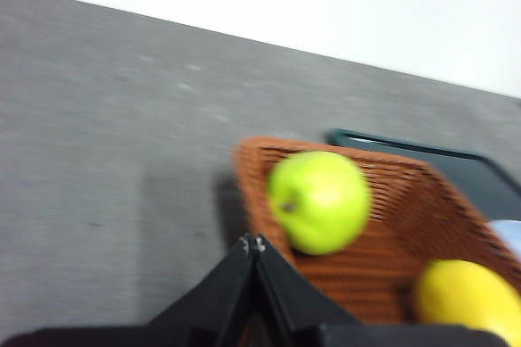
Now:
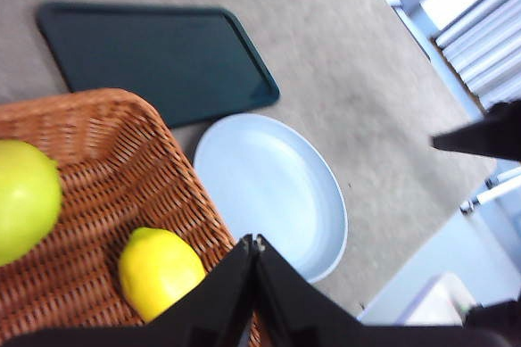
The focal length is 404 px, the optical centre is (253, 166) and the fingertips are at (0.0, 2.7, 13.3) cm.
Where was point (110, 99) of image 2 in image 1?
[402, 160]
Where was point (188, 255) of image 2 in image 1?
[506, 289]
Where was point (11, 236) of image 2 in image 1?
[335, 211]
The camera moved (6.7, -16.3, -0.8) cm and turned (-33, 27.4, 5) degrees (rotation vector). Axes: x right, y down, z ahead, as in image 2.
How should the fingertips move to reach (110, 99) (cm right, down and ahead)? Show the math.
In image 1: (402, 160)
Lens distortion: small
Corrected for the turn = (402, 160) rotated by (33, -27.4, -5) degrees = (193, -108)
Parallax in y = -108 - 99 = -207 px
Pixels from centre = -108 - 166 = -274 px
Depth = (focal length × move down - pixels from centre × move ahead) / parallax = (404 × (-16.3) - (-274) × (-0.8)) / (-207) = (-6585.2 - 219.2) / (-207) = -6804.4 / (-207) = 32.9 cm
Right of the camera = (x - centre x) × depth / focal length = (110 - 253) × 32.9 / 404 = -11.6 cm
Down from the camera = (y - centre y) × depth / focal length = (99 - 166) × 32.9 / 404 = -5.5 cm
Offset = (right, down, depth) - fingertips = (-11.6, -5.5, 32.9) - (0.0, 2.7, 13.3) = (-11.6, -8.2, 19.6) cm
Is that point where the fingertips would close? no
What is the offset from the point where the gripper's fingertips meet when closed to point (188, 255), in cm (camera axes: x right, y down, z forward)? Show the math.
In image 1: (506, 289)
Lens distortion: small
Corrected for the turn = (506, 289) rotated by (33, -27.4, -5) degrees = (282, 33)
Parallax in y = 33 - 255 = -222 px
Pixels from centre = 33 - 166 = -133 px
Depth = (focal length × move down - pixels from centre × move ahead) / parallax = (404 × (-16.3) - (-133) × (-0.8)) / (-222) = (-6585.2 - 106.4) / (-222) = -6691.6 / (-222) = 30.1 cm
Right of the camera = (x - centre x) × depth / focal length = (188 - 253) × 30.1 / 404 = -4.8 cm
Down from the camera = (y - centre y) × depth / focal length = (255 - 166) × 30.1 / 404 = 6.6 cm
Offset = (right, down, depth) - fingertips = (-4.8, 6.6, 30.1) - (0.0, 2.7, 13.3) = (-4.8, 3.9, 16.8) cm
Is that point where the fingertips would close? no
